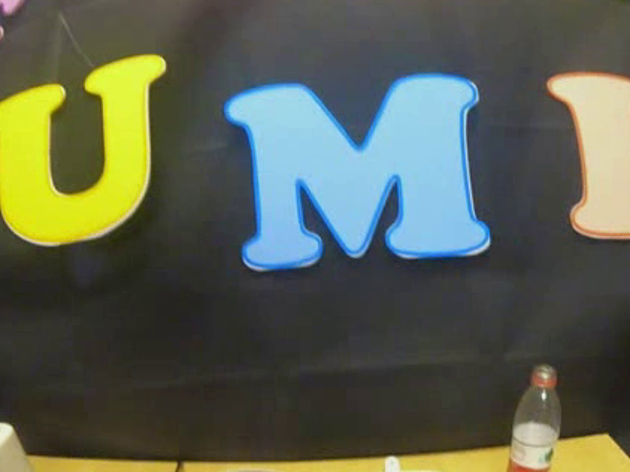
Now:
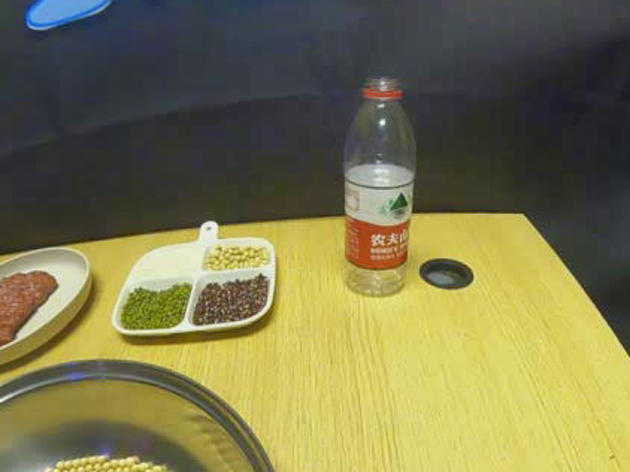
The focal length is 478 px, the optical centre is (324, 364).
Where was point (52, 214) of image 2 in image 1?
[249, 434]
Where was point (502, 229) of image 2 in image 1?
[598, 450]
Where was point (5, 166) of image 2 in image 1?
[213, 389]
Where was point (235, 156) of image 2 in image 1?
[412, 403]
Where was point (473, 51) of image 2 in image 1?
[583, 320]
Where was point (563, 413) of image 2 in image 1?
out of view
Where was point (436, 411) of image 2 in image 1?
out of view
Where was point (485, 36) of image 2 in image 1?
[591, 307]
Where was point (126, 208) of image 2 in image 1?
[318, 436]
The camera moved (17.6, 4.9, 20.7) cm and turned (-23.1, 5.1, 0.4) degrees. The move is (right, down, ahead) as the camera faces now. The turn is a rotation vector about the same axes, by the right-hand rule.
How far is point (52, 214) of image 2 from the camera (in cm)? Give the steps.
Match in image 1: (249, 434)
Lens distortion: too large to triangulate
Depth ~ 53.8 cm
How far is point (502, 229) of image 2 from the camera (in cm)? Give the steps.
Match in image 1: (598, 450)
Lens distortion: too large to triangulate
Depth ~ 53.6 cm
